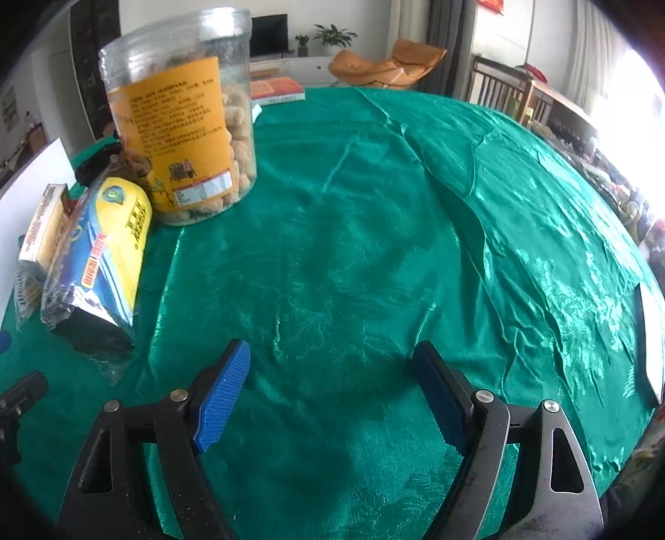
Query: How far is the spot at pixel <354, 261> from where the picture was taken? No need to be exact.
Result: about 16 centimetres
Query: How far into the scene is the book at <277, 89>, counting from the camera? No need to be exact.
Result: about 37 centimetres
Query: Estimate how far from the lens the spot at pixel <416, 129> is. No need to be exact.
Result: about 30 centimetres
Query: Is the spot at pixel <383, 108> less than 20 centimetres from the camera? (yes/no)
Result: no
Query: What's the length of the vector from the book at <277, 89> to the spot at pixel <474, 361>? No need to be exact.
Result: about 49 centimetres
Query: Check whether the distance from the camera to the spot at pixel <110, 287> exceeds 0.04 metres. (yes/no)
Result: yes
